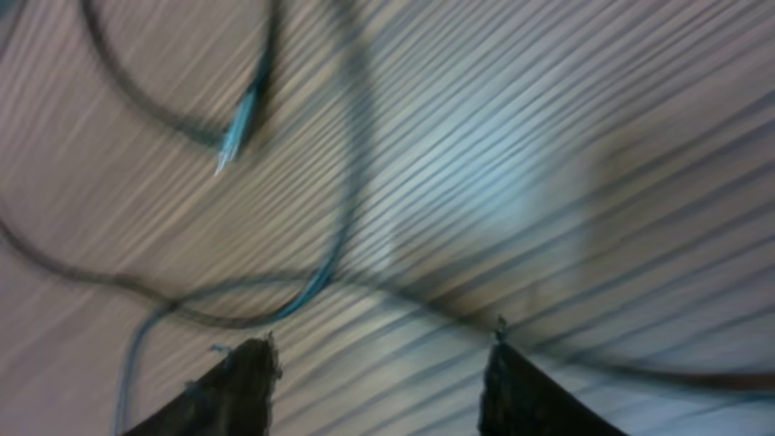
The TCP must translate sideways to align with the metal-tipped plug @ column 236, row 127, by 6.6 centimeters to the left.
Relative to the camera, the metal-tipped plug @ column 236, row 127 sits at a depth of 17.4 centimeters.
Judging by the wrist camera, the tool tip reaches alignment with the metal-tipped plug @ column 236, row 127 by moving up.
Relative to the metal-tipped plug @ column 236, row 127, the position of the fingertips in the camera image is lower.
